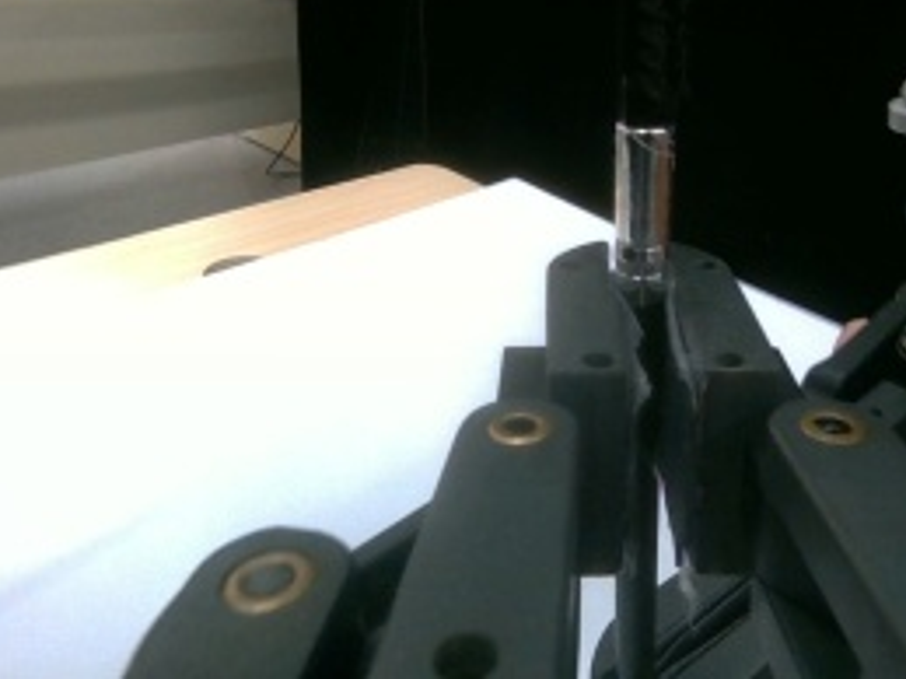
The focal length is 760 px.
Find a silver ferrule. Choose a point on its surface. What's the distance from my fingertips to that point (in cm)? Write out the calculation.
Where the fingertips would meet: pixel (630, 302), depth: about 11.2 cm
Silver ferrule: pixel (645, 145), depth: about 8.6 cm
Forward = object depth - fingertip depth = 8.6 - 11.2 = -2.6 cm
Right of the fingertips: about -0.1 cm
Down from the fingertips: about -1.9 cm
Total distance = sqrt(forward^2 + right^2 + down^2) = sqrt((-2.6)^2 + (-0.1)^2 + (-1.9)^2) = 3.2 cm
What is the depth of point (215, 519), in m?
0.294
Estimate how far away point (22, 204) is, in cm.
154.3
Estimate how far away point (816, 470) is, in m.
0.064
